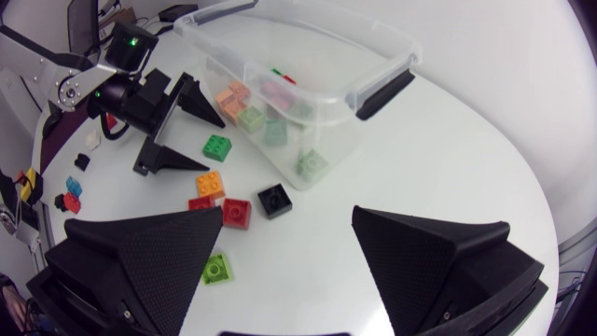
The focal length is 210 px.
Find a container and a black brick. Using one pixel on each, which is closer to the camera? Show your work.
Container: pixel (374, 89), depth: about 14.2 cm
Black brick: pixel (275, 198), depth: about 25.5 cm
Compare the depths: 14.2 < 25.5
Closer to the camera: container
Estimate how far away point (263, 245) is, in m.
0.236
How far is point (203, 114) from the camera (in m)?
0.301
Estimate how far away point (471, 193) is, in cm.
26.5
